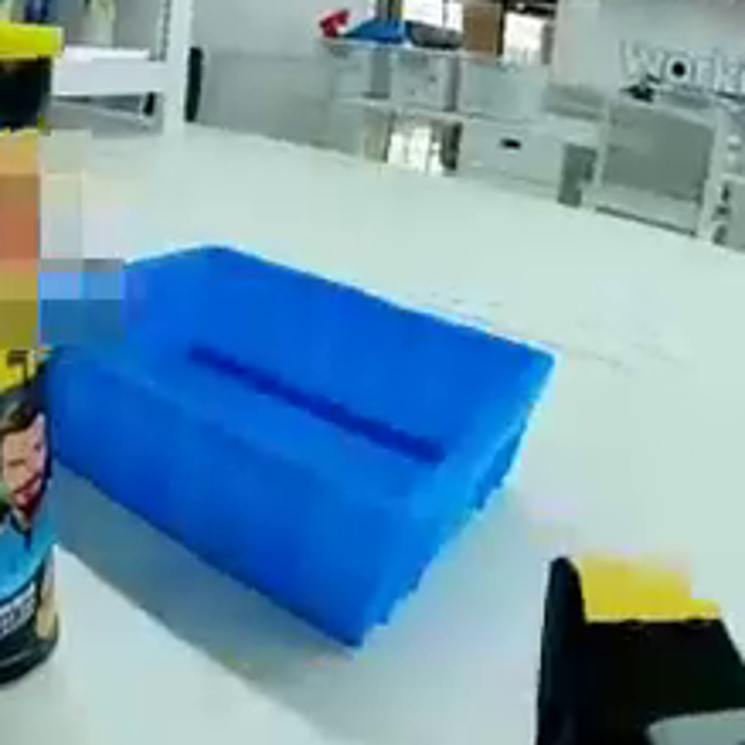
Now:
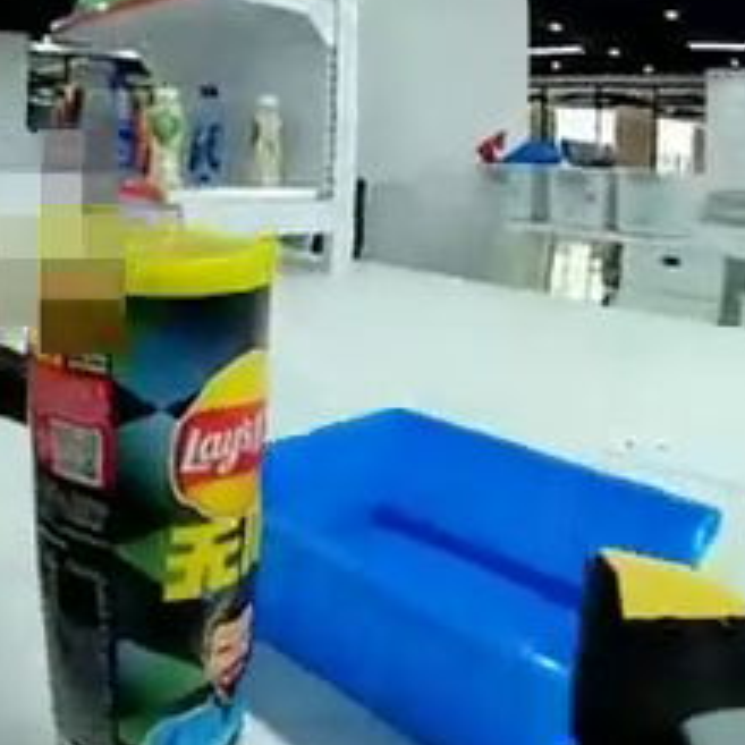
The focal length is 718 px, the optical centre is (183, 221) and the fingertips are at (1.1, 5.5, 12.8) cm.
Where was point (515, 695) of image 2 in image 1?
[350, 541]
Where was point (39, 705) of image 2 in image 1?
out of view
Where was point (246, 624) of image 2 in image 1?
[40, 435]
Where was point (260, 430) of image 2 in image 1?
[38, 215]
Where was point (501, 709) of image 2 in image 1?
[337, 555]
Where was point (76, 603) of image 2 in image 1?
out of view
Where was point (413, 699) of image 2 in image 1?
[241, 540]
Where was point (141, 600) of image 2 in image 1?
out of view
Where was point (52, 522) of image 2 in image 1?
out of view
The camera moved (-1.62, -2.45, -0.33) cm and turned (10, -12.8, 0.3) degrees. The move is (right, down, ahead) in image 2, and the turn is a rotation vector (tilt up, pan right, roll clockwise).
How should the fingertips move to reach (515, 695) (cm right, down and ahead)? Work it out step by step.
In image 1: (350, 541)
Lens distortion: too large to triangulate
Estimated depth ≈ 18.8 cm
Right of the camera ≈ 11.4 cm
Down from the camera ≈ 16.4 cm
From the fingertips = (right, down, depth) - fingertips = (11.4, 16.4, 18.8) - (1.1, 5.5, 12.8) = (10.3, 10.9, 6.0) cm
Between the fingers? no
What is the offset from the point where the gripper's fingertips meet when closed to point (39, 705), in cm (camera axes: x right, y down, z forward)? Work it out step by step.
In image 1: out of view, so can't triangulate
Estimated depth ≈ 25.3 cm
Right of the camera ≈ -6.2 cm
Down from the camera ≈ 20.9 cm
From the fingertips = (right, down, depth) - fingertips = (-6.2, 20.9, 25.3) - (1.1, 5.5, 12.8) = (-7.3, 15.4, 12.5) cm
Between the fingers? no
